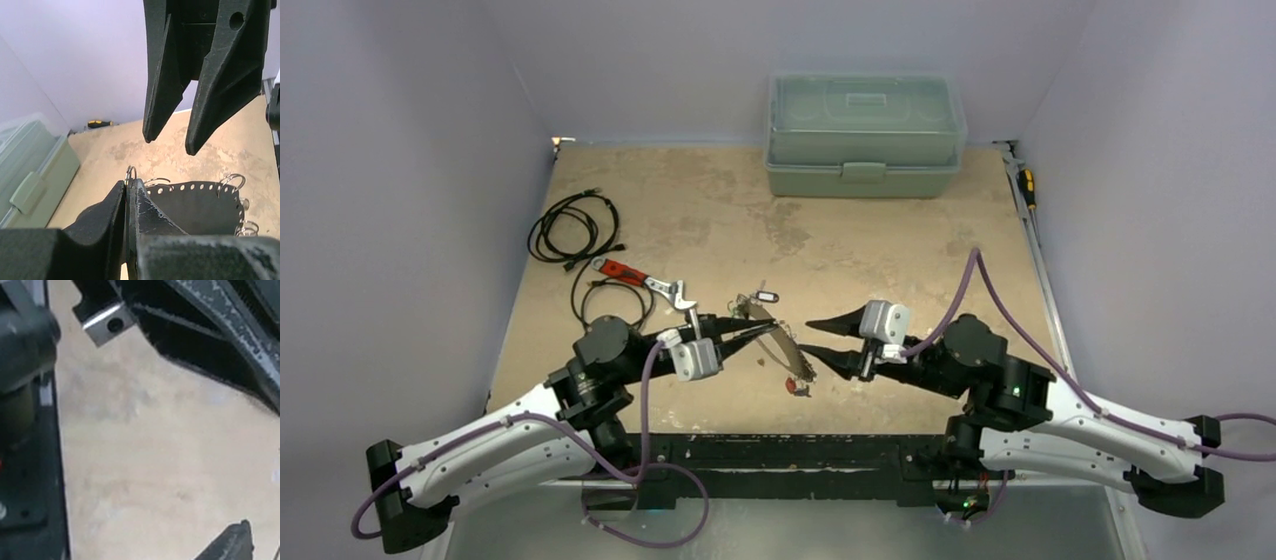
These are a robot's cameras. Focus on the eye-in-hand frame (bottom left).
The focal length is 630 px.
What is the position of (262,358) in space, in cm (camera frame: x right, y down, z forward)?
(3.3, -1.7, 17.0)

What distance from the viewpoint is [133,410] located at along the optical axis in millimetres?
609

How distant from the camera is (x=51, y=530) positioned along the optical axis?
0.517m

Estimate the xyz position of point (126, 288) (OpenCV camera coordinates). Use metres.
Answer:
(-0.003, -0.042, 0.209)

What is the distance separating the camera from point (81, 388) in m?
0.627

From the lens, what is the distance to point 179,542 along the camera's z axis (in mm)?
510

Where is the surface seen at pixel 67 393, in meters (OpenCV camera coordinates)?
(-0.063, -0.025, 0.622)

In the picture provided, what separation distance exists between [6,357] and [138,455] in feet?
0.507

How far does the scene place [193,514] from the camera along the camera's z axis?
0.529 m

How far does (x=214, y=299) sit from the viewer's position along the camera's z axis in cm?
17.1

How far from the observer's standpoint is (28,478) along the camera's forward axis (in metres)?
0.544

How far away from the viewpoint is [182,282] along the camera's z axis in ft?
0.564

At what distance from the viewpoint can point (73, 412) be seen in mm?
607
